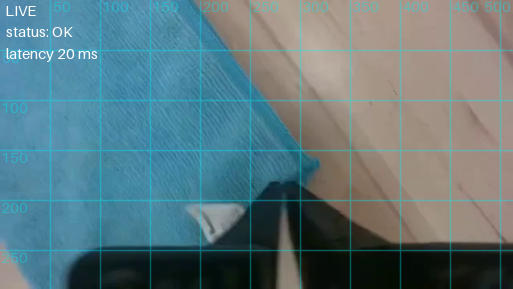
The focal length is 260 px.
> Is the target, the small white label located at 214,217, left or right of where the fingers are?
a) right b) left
b)
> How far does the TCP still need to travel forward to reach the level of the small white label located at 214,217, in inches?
0.3 in
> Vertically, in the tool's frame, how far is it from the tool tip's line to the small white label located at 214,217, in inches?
down: 0.7 in
